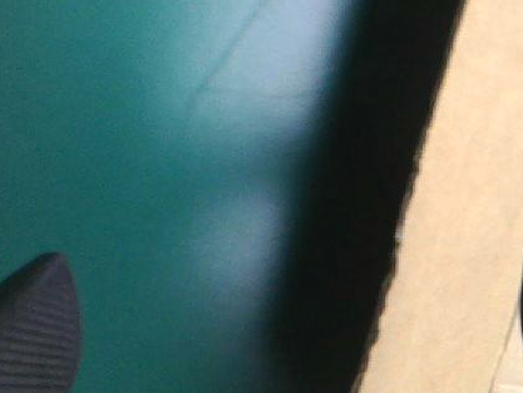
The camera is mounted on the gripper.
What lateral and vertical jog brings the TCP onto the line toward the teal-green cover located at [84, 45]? Left 6.4 centimetres, up 2.8 centimetres.
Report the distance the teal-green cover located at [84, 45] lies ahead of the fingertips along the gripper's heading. 8.5 centimetres.
